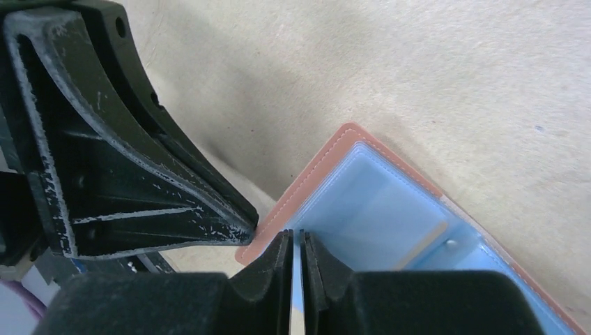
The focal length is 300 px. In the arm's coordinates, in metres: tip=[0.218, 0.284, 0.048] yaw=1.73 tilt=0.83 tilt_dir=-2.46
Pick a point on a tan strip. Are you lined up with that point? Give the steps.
Tan strip: pixel (440, 228)
Spot straight below the gripper: (302, 222)
Gap right in the picture: about 0.062 m
Gap up in the picture: about 0.000 m
Picture right, in the arm's axes = (cos(yaw), sin(yaw)) = (cos(1.73), sin(1.73)) = (-0.159, 0.987)
Picture up, in the arm's axes = (-sin(yaw), cos(yaw)) = (-0.987, -0.159)
Move = gap right * picture right + gap up * picture up = 0.062 * (-0.159, 0.987) + 0.000 * (-0.987, -0.159) = (-0.010, 0.061) m
New position = tip + move = (0.218, 0.284) + (-0.010, 0.061) = (0.208, 0.345) m
Distance to move = sqrt((-0.010)^2 + 0.061^2) = 0.062 m
Lined up (within 0.02 m)? 0.062 >= 0.02, so no
